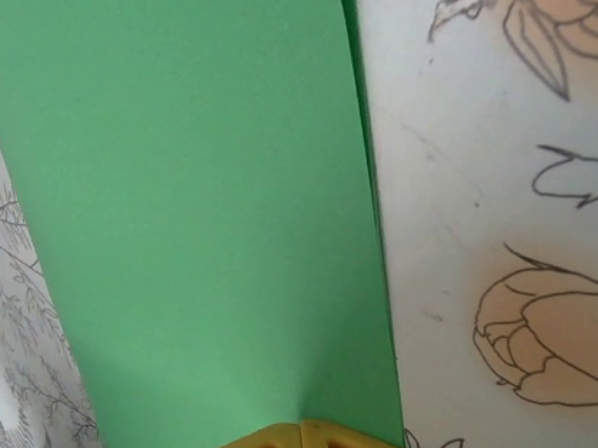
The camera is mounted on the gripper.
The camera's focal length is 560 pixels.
viewer distance to the paper seen at column 173, row 161 - 0.09 meters
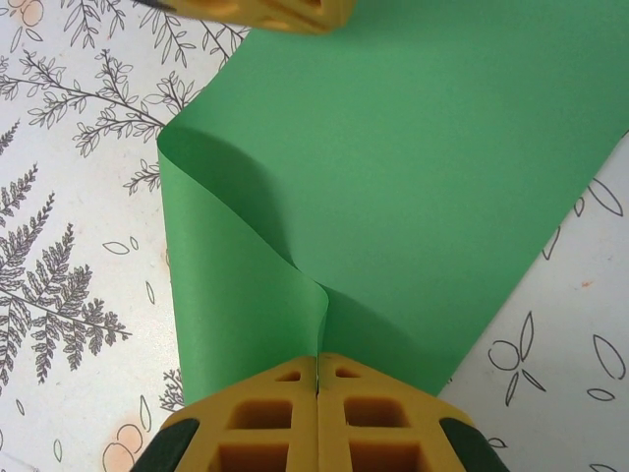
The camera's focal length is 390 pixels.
viewer distance to the sheet seen at column 413, row 177 - 0.10 meters
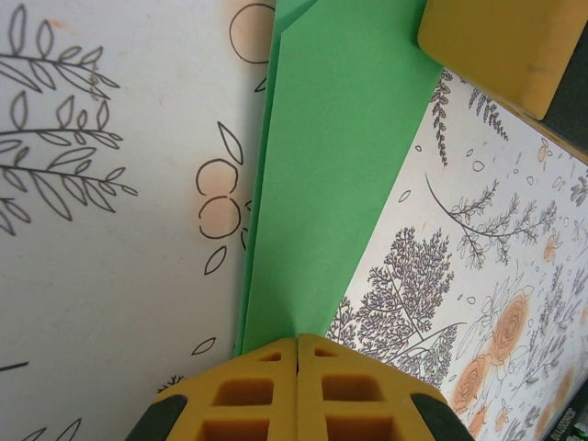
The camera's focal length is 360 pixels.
viewer distance to the paper seen at column 340, row 165 - 0.09 meters
